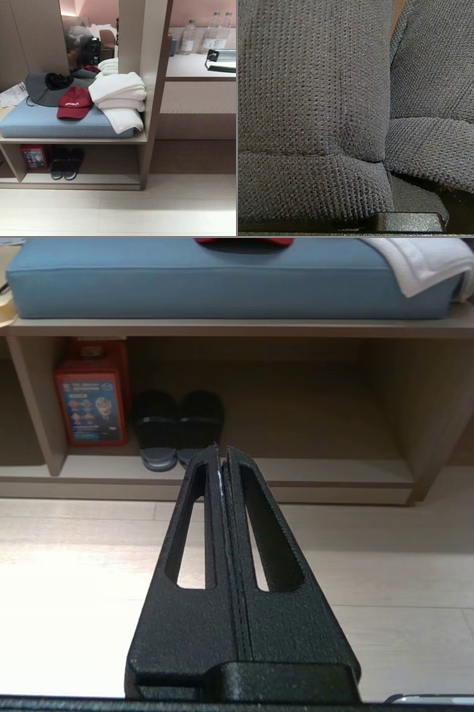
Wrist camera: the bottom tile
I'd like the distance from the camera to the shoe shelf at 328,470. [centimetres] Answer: 99.0
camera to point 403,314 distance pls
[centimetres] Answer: 73.4
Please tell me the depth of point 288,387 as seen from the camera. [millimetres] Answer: 1208
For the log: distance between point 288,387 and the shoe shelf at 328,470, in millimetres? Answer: 323
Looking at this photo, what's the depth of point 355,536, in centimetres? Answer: 96.0
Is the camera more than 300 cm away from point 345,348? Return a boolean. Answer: false
